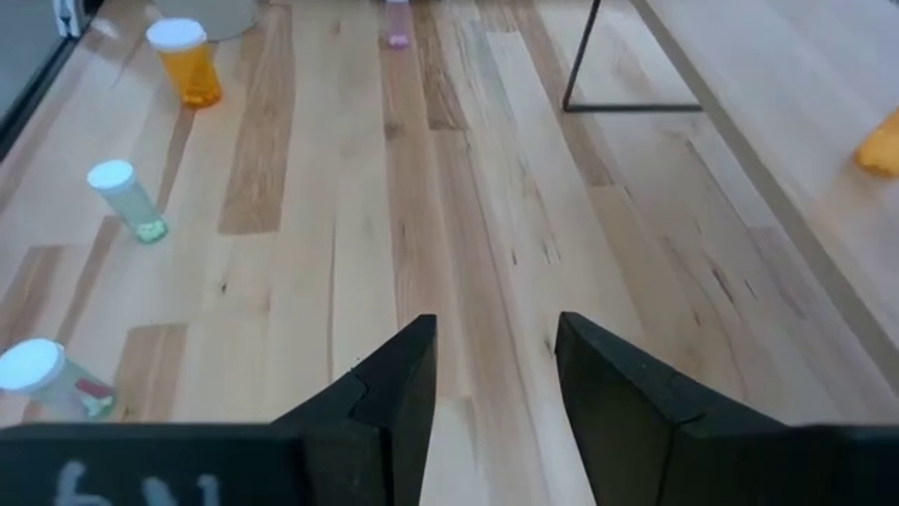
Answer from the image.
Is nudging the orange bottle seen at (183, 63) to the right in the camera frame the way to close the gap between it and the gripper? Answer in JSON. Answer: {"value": "yes"}
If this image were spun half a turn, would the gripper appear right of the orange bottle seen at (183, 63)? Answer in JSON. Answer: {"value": "no"}
